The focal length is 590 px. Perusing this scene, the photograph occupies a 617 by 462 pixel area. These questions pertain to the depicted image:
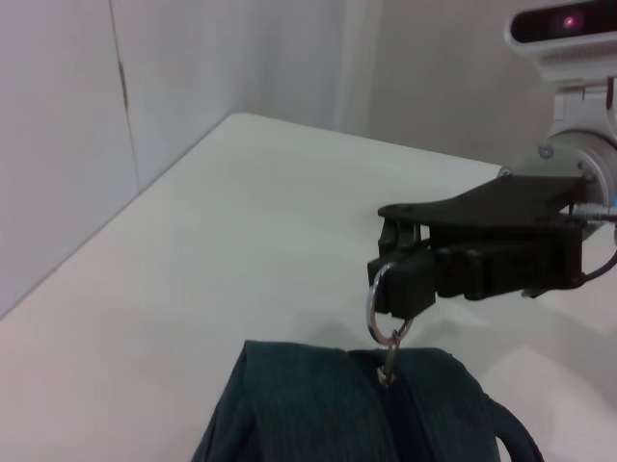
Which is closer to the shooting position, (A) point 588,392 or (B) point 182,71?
(A) point 588,392

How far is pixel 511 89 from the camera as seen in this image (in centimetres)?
131.6

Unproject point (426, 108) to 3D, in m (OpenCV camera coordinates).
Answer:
(0.301, -0.305, 1.429)

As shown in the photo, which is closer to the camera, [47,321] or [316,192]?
[47,321]

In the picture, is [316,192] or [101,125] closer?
[101,125]

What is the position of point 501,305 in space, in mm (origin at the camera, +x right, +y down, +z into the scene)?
(177, 64, 524)

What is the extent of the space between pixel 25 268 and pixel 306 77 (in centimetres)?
65.7

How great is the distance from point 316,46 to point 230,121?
0.333m

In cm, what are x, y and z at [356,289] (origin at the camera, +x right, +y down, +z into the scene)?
(4.9, 5.0, 53.0)

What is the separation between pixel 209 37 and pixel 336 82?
0.576 meters

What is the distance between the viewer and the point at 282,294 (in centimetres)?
52.2

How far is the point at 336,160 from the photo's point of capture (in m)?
0.716

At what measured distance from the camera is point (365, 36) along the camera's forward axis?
4.338 feet

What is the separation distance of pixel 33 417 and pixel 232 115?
1.592ft

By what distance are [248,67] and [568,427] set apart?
0.582 meters

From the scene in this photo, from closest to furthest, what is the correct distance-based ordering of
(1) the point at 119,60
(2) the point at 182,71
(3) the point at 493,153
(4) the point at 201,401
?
(4) the point at 201,401, (1) the point at 119,60, (2) the point at 182,71, (3) the point at 493,153

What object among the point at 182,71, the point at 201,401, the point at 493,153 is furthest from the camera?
the point at 493,153

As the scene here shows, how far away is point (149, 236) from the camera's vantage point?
1.897 feet

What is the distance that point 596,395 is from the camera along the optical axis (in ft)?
1.475

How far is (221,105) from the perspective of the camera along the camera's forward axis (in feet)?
2.470

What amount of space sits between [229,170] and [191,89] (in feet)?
0.331

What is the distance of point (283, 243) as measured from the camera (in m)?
0.580

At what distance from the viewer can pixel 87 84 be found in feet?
1.638
